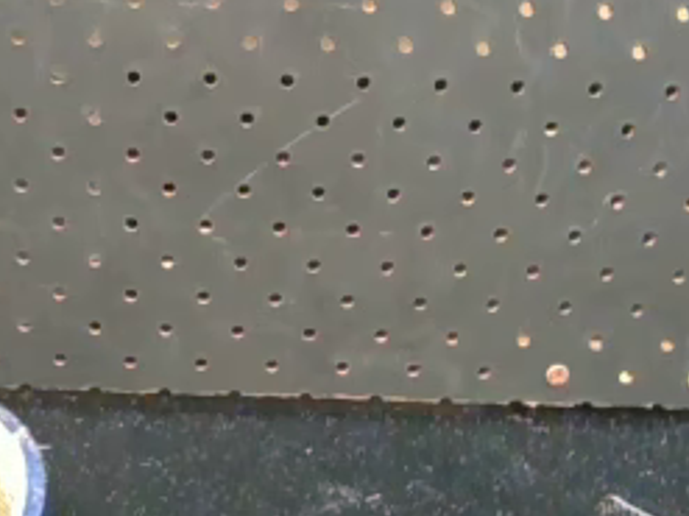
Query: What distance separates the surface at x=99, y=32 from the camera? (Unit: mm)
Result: 288
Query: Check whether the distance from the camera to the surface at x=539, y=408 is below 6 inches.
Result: Nope.
